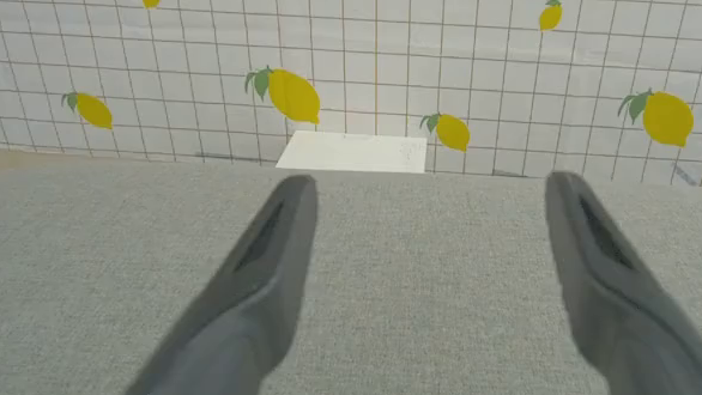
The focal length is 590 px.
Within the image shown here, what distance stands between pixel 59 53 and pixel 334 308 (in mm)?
861

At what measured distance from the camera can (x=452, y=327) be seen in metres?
0.29

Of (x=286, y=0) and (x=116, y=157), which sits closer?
(x=286, y=0)

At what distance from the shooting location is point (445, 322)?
29.5 cm

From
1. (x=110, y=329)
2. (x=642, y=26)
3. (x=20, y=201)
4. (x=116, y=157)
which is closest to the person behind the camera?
(x=110, y=329)

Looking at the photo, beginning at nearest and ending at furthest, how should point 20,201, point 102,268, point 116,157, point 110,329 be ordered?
point 110,329, point 102,268, point 20,201, point 116,157

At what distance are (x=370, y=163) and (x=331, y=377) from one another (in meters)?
0.65

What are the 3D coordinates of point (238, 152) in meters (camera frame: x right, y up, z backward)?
(-0.192, 0.079, -1.030)

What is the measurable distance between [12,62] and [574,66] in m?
0.90

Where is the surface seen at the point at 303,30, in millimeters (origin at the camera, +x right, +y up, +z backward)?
(-73, 256, -896)

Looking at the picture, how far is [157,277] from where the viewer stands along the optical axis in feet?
1.11

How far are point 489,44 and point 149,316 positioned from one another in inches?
27.50

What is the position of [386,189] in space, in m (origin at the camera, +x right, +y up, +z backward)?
(0.024, 0.006, -0.415)

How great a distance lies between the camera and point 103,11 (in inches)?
36.39

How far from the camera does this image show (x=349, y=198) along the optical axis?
1.337ft

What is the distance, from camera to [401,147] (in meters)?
0.94

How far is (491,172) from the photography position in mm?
985

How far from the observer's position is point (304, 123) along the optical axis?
984 mm

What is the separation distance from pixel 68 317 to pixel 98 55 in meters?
0.76

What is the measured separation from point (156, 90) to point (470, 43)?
515 mm

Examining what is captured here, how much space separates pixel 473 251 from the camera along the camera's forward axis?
0.35 m

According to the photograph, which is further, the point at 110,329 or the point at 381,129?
the point at 381,129

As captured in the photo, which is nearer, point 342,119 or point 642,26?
point 642,26
